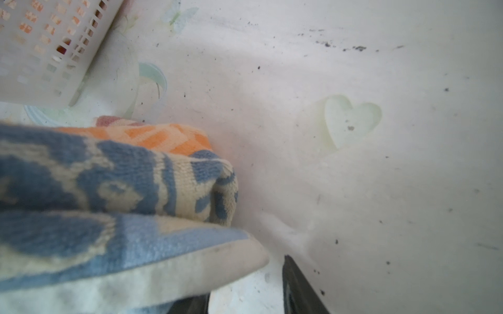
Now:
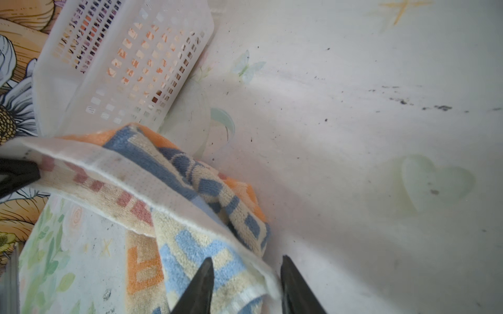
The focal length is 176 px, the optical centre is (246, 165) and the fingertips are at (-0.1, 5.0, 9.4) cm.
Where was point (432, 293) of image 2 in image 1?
[347, 220]
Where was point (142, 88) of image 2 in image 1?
[42, 33]
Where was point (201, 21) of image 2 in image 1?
out of view
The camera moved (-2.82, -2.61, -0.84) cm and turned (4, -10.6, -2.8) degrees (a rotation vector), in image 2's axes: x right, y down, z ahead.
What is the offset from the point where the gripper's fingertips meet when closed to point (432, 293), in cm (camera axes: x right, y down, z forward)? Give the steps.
In image 1: (347, 220)
Lens distortion: small, but non-square pixels can throw off triangulation
Depth by eye ≈ 9.8 cm
Right of the camera ≈ 10.4 cm
Down from the camera ≈ 6.7 cm
From the fingertips = (right, down, depth) - fingertips = (10.4, 6.7, 9.8) - (-0.1, 5.0, 9.4) = (10.5, 1.7, 0.4) cm
Would closing now pinch that exact spot? no
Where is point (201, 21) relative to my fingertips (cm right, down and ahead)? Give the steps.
In image 1: out of view, so can't triangulate
Depth by eye ≈ 22.9 cm
Right of the camera ≈ -5.9 cm
Down from the camera ≈ -17.6 cm
From the fingertips = (right, down, depth) - fingertips = (-5.9, -17.6, 22.9) - (-0.1, 5.0, 9.4) = (-5.8, -22.6, 13.5) cm
Would closing now pinch that exact spot? no
